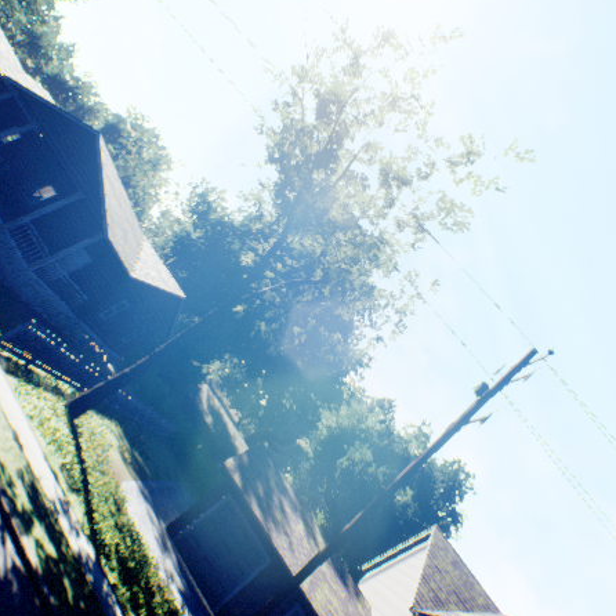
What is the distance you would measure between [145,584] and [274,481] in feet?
37.3

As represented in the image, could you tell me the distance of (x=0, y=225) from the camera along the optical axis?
20.4 meters

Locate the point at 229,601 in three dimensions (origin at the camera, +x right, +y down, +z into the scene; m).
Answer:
(-3.24, 12.52, 21.19)

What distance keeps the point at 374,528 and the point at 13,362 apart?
47119 mm

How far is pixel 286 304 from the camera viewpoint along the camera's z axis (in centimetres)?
2039

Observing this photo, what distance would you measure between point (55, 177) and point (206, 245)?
16.8m

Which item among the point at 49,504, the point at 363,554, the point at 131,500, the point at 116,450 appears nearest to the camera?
the point at 49,504

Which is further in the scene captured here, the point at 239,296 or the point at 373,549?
the point at 373,549

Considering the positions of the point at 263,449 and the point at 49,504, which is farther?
the point at 263,449

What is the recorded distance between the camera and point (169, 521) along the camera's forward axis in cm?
2347

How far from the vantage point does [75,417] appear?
18067 mm

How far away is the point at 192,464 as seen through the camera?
42871 mm

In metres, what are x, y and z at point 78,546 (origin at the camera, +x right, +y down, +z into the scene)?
(-5.36, 5.52, 11.68)

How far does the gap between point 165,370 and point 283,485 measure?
84.4 ft

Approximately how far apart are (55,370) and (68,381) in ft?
5.67

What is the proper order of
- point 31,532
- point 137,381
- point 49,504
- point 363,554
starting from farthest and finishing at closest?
point 363,554 → point 137,381 → point 49,504 → point 31,532

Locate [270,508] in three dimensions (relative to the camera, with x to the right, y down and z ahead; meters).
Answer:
(-1.69, 9.48, 22.83)

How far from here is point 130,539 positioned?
16016 millimetres

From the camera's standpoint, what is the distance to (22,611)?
27.8 ft

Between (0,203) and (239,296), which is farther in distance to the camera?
(0,203)

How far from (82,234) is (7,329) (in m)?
11.2

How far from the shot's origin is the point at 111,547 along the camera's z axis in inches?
548

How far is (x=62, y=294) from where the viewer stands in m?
23.2
